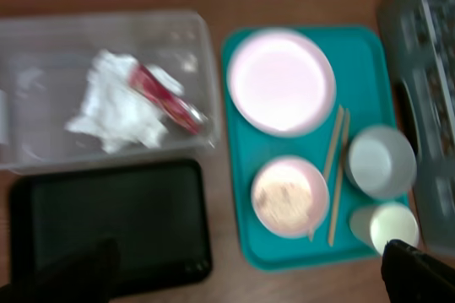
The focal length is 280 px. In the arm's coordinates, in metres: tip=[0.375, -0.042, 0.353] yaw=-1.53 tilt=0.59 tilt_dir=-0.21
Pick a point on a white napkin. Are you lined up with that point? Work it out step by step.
White napkin: pixel (119, 117)
Where the gripper would land: (215, 197)
Offset right in the picture ≈ -0.141 m
Offset up in the picture ≈ 0.117 m
Picture right, in the arm's axes = (cos(yaw), sin(yaw)) = (cos(-1.53), sin(-1.53)) = (0.041, -0.999)
Picture up, in the arm's axes = (-sin(yaw), cos(yaw)) = (0.999, 0.041)
Move = offset right × picture right + offset up × picture up = -0.141 × (0.041, -0.999) + 0.117 × (0.999, 0.041) = (0.111, 0.146) m
Goal = tip + move = (0.375, -0.042) + (0.111, 0.146) = (0.486, 0.104) m
Distance to move = √(0.111² + 0.146²) = 0.183 m
Lined up (within 0.02 m)? 0.183 ≥ 0.02, so no
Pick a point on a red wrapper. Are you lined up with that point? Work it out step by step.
Red wrapper: pixel (143, 83)
Where the gripper would land: (215, 197)
Offset right in the picture ≈ -0.111 m
Offset up in the picture ≈ 0.173 m
Picture right, in the arm's axes = (cos(yaw), sin(yaw)) = (cos(-1.53), sin(-1.53)) = (0.041, -0.999)
Picture up, in the arm's axes = (-sin(yaw), cos(yaw)) = (0.999, 0.041)
Move = offset right × picture right + offset up × picture up = -0.111 × (0.041, -0.999) + 0.173 × (0.999, 0.041) = (0.168, 0.118) m
Goal = tip + move = (0.375, -0.042) + (0.168, 0.118) = (0.543, 0.076) m
Distance to move = √(0.168² + 0.118²) = 0.205 m
Lined up (within 0.02 m)? 0.205 ≥ 0.02, so no
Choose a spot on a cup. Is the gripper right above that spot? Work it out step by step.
Cup: pixel (381, 223)
Where the gripper would land: (215, 197)
Offset right in the picture ≈ 0.239 m
Offset up in the picture ≈ -0.034 m
Picture right, in the arm's axes = (cos(yaw), sin(yaw)) = (cos(-1.53), sin(-1.53)) = (0.041, -0.999)
Picture up, in the arm's axes = (-sin(yaw), cos(yaw)) = (0.999, 0.041)
Move = offset right × picture right + offset up × picture up = 0.239 × (0.041, -0.999) + (-0.034) × (0.999, 0.041) = (-0.024, -0.240) m
Goal = tip + move = (0.375, -0.042) + (-0.024, -0.240) = (0.351, -0.282) m
Distance to move = √((-0.024)² + (-0.240)²) = 0.241 m
Lined up (within 0.02 m)? 0.241 ≥ 0.02, so no
